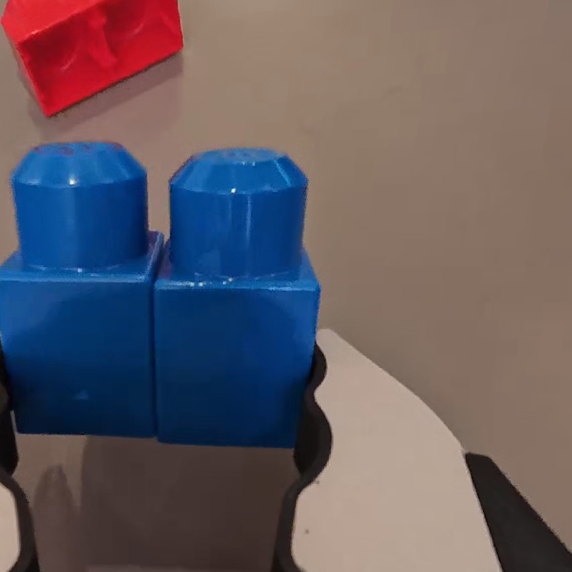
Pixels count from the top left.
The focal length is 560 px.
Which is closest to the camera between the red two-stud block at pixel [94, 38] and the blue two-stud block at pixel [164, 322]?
The blue two-stud block

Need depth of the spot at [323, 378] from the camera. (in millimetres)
Roughly 111 mm

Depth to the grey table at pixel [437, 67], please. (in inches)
Roughly 9.8 in

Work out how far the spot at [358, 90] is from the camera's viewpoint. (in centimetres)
Roughly 24.2 cm

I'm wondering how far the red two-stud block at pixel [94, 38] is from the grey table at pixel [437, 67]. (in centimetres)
Roughly 13.1 cm

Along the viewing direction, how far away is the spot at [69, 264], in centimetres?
Roughly 10.4 cm

